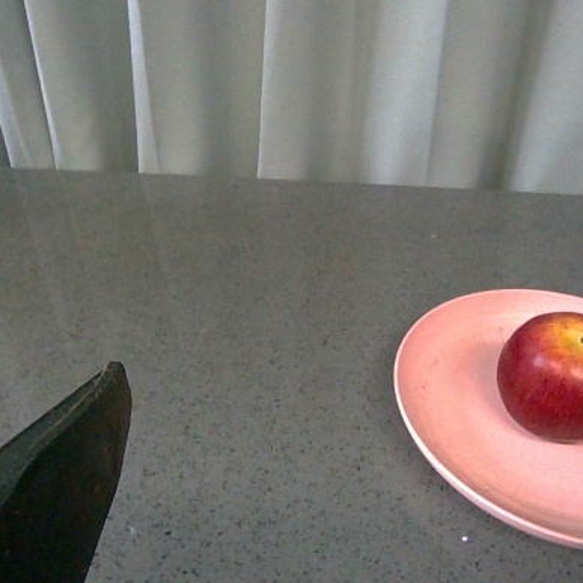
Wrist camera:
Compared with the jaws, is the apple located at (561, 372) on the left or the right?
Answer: Right
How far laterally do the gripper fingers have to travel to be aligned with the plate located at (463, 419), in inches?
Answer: Right by 3.7 inches
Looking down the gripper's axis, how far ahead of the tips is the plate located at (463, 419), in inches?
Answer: About 8.6 inches
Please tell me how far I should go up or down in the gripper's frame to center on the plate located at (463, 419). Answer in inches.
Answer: Down by 8.8 inches
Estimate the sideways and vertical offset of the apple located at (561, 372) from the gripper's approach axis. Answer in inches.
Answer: Right by 5.5 inches, then down by 6.5 inches
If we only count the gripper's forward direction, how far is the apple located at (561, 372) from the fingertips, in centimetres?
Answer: About 19.7 centimetres
